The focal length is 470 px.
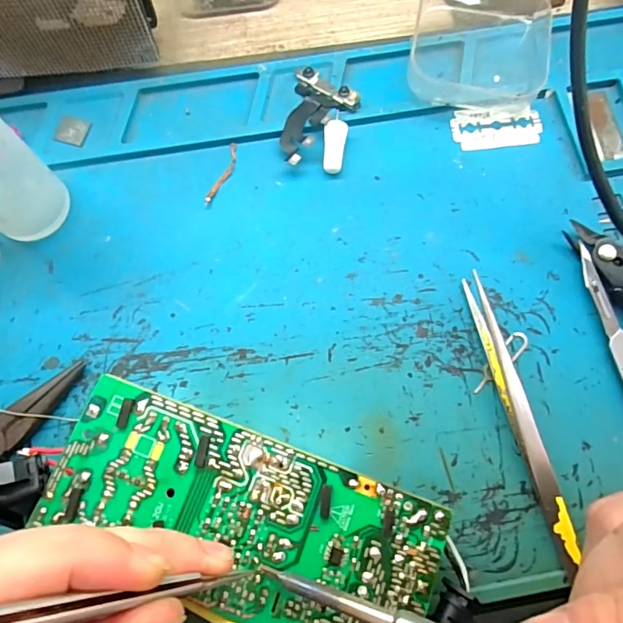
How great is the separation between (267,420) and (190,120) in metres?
0.148

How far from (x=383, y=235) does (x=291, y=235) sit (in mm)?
41

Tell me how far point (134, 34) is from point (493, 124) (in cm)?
17.4

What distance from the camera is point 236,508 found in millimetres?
160

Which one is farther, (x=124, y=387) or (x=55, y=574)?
(x=124, y=387)

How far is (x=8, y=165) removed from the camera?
178 mm

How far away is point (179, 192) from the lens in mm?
220

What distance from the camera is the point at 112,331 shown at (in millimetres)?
201

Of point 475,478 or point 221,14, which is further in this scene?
point 221,14

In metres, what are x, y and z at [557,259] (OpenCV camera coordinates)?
(0.108, -0.023, 0.206)

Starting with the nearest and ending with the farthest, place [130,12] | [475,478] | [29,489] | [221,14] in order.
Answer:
[29,489] → [475,478] → [130,12] → [221,14]

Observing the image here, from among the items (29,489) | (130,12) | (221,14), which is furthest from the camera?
(221,14)

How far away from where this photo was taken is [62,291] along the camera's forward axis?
205 millimetres

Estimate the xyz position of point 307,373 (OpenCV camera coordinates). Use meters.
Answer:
(-0.002, 0.026, 0.195)

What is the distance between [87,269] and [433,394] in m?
0.159

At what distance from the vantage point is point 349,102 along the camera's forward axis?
0.221 metres

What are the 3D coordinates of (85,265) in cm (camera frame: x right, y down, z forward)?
(-10.0, -2.1, 20.8)

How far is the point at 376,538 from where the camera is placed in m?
0.156

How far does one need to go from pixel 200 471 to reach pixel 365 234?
0.395 feet

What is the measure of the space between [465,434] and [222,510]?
98 millimetres

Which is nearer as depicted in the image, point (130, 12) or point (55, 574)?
point (55, 574)

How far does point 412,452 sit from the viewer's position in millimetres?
186

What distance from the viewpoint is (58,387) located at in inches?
7.42
